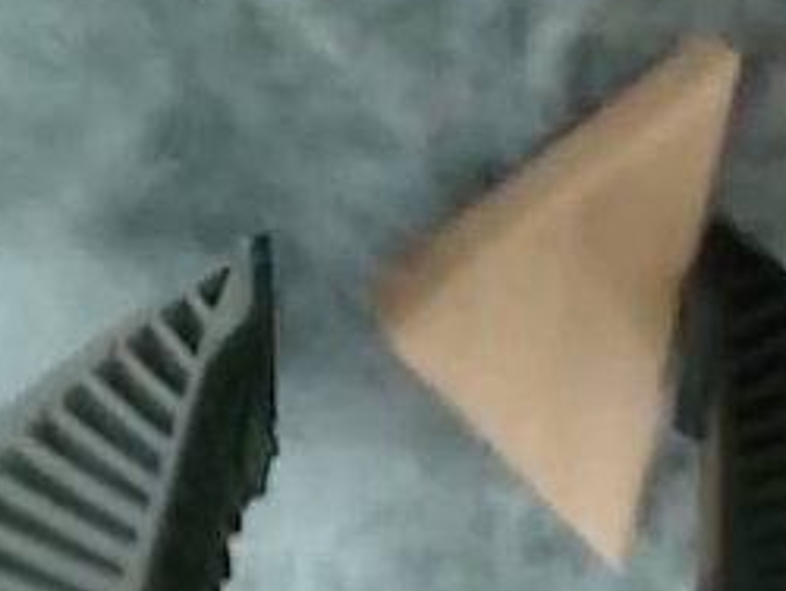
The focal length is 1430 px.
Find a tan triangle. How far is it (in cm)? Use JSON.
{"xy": [564, 297], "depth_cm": 10.5}
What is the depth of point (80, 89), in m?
0.106
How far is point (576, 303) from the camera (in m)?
0.105
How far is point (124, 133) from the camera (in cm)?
10.7
